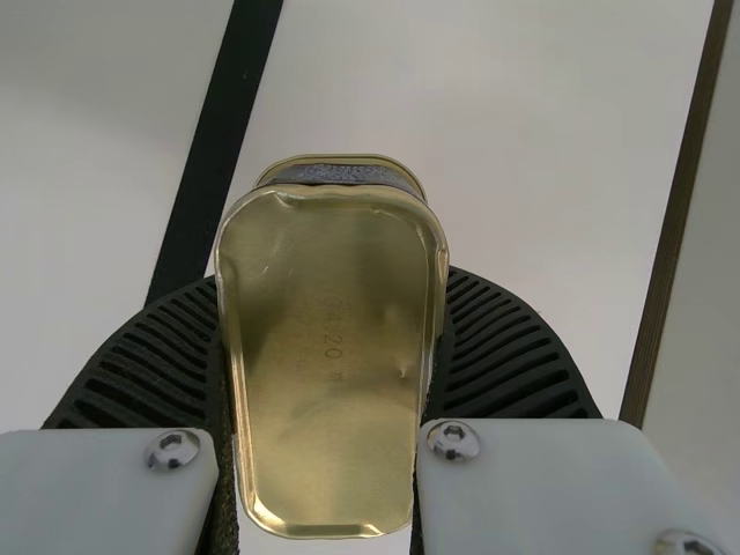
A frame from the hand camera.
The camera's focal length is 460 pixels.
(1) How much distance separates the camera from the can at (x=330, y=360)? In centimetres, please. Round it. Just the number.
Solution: 10
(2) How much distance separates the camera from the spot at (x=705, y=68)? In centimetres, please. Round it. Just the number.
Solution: 33
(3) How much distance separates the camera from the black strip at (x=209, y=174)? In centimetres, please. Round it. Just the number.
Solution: 24
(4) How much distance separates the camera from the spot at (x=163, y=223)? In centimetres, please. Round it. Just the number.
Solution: 24
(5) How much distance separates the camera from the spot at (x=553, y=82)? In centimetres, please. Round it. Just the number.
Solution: 30
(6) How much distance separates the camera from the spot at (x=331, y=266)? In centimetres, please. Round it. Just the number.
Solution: 9
